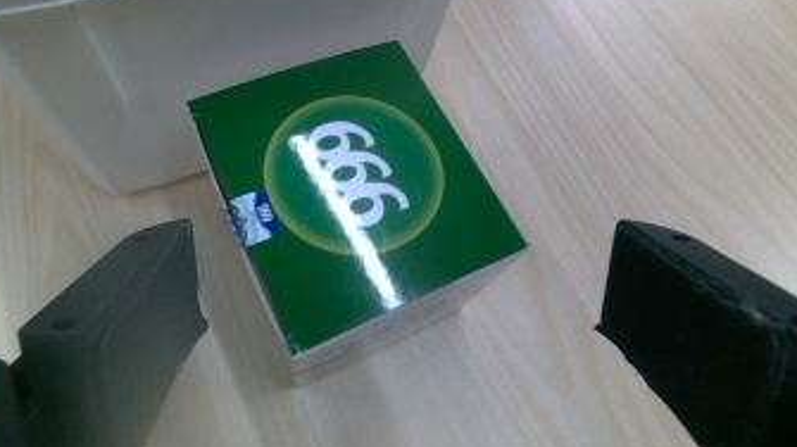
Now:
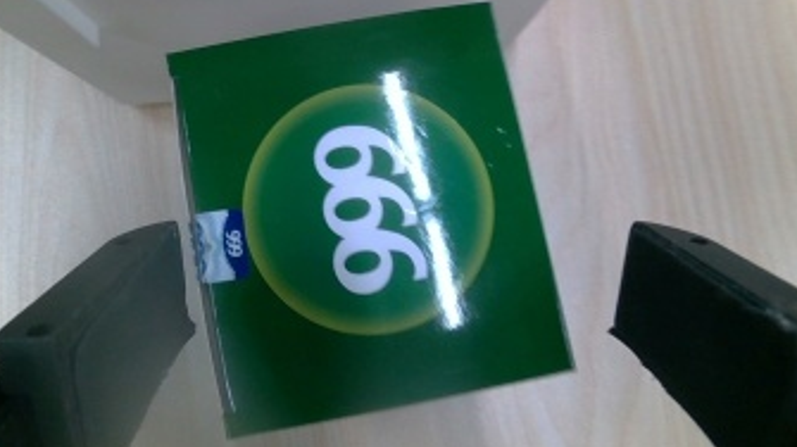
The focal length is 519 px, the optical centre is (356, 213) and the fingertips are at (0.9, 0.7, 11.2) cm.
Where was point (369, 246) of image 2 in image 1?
[364, 194]
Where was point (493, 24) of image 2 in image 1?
[405, 54]
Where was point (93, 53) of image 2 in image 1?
[117, 126]
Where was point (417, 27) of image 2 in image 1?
[360, 59]
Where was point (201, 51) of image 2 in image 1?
[213, 95]
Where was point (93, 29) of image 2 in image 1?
[125, 100]
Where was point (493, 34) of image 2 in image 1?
[408, 59]
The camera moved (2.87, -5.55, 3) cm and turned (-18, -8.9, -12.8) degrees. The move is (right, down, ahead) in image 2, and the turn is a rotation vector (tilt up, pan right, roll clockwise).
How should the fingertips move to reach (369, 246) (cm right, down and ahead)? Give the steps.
Match in image 1: (364, 194)
Lens distortion: small
Without the rotation = (364, 194) rotated by (18, 8.9, 12.8) degrees = (472, 35)
Shift in y = 35 - 246 = -211 px
Pixels from centre = 35 - 213 = -178 px
Depth = (focal length * move down - pixels from centre * move ahead) / shift = (519 * (-5.55) - (-178) * 3) / (-211) = (-2880.45 - (-534)) / (-211) = -2346.45 / (-211) = 11.1 cm
Right of the camera = (x - centre x) * depth / focal length = (369 - 356) * 11.1 / 519 = 0.3 cm
Down from the camera = (y - centre y) * depth / focal length = (246 - 213) * 11.1 / 519 = 0.7 cm
Offset = (right, down, depth) - fingertips = (0.3, 0.7, 11.1) - (0.9, 0.7, 11.2) = (-0.6, 0.0, -0.1) cm
Would closing now pinch that exact spot? yes
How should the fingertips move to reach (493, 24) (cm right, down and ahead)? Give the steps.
Match in image 1: (405, 54)
Lens distortion: small
Without the rotation = (405, 54) rotated by (18, 8.9, 12.8) degrees = (566, -131)
Shift in y = -131 - 24 = -155 px
Pixels from centre = -131 - 213 = -344 px
Depth = (focal length * move down - pixels from centre * move ahead) / shift = (519 * (-5.55) - (-344) * 3) / (-155) = (-2880.45 - (-1032)) / (-155) = -1848.45 / (-155) = 11.9 cm
Right of the camera = (x - centre x) * depth / focal length = (493 - 356) * 11.9 / 519 = 3.1 cm
Down from the camera = (y - centre y) * depth / focal length = (24 - 213) * 11.9 / 519 = -4.3 cm
Offset = (right, down, depth) - fingertips = (3.1, -4.3, 11.9) - (0.9, 0.7, 11.2) = (2.2, -5.0, 0.7) cm
Would closing now pinch that exact spot? no
